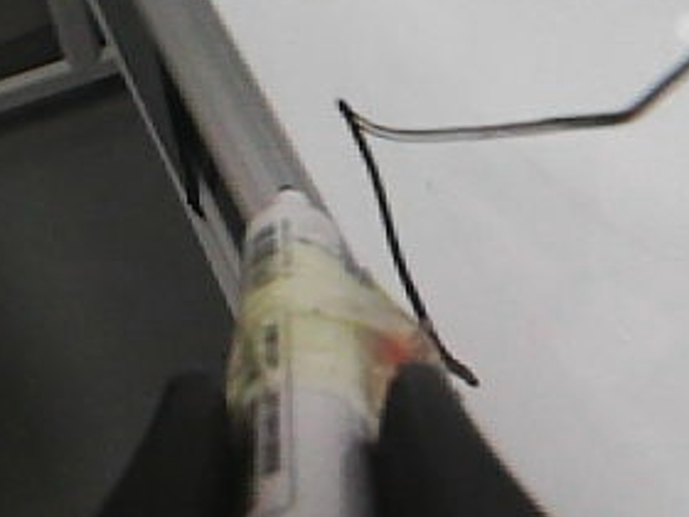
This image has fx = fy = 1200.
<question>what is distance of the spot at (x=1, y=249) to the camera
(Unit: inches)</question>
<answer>About 50.7 in from the camera.</answer>
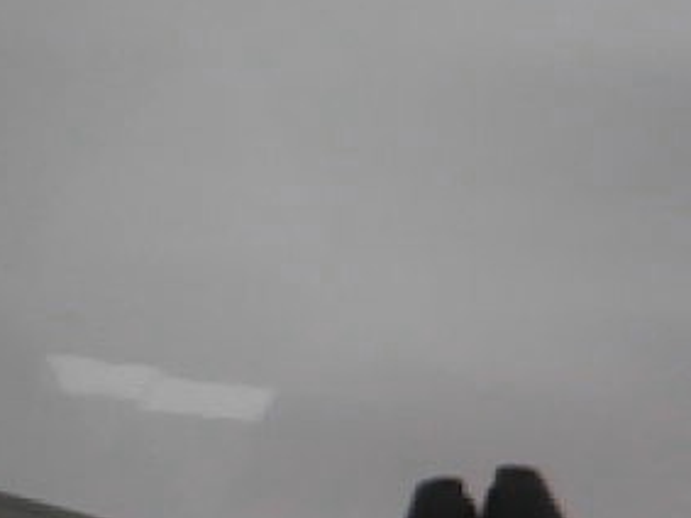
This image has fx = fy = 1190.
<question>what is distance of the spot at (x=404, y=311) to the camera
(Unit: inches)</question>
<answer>About 10.3 in from the camera.</answer>
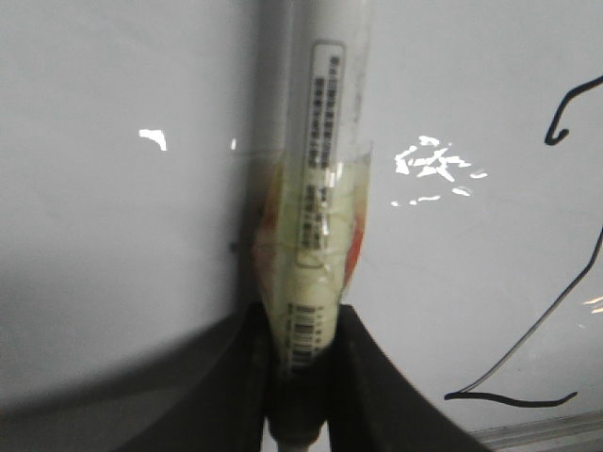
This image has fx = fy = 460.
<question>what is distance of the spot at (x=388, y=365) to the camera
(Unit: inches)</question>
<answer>About 3.4 in from the camera.</answer>
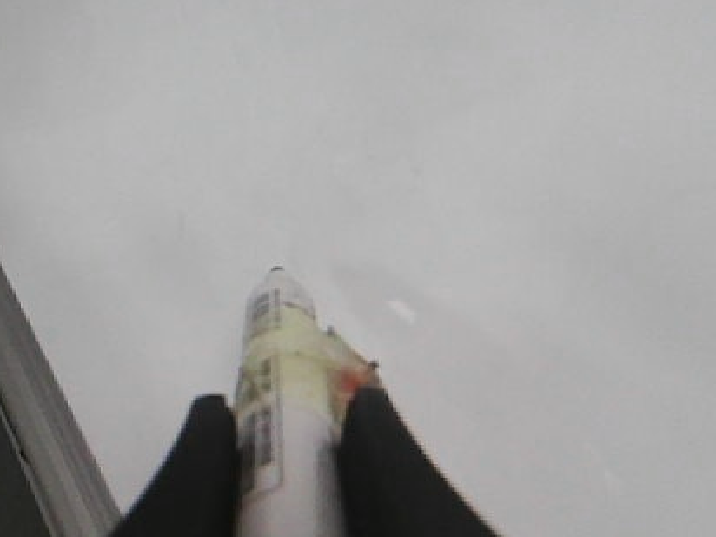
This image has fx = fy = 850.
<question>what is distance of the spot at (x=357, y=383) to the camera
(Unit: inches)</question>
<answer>About 5.3 in from the camera.</answer>
